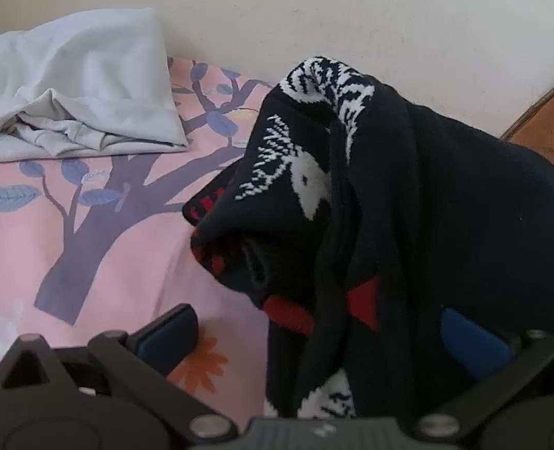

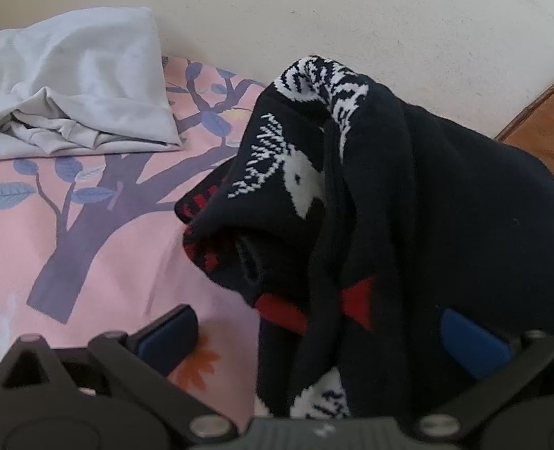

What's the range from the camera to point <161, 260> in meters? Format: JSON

{"result_m": 0.183}

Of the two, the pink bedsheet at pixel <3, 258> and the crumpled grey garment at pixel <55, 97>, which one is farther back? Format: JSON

{"result": "crumpled grey garment"}

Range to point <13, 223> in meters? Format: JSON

{"result_m": 0.171}

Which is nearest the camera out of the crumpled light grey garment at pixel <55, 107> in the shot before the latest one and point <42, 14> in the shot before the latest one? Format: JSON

{"result": "crumpled light grey garment at pixel <55, 107> in the shot before the latest one"}

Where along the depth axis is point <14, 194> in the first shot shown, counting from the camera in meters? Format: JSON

{"result_m": 0.190}

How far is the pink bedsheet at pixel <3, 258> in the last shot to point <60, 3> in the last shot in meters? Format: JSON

{"result_m": 0.400}

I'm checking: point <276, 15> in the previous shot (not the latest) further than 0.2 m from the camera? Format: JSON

{"result": true}

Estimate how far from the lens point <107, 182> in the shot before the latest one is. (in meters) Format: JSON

{"result_m": 0.221}

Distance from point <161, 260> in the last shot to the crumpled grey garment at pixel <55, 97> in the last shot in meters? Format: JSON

{"result_m": 0.159}

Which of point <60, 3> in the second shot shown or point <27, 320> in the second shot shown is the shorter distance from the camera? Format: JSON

{"result": "point <27, 320> in the second shot shown"}

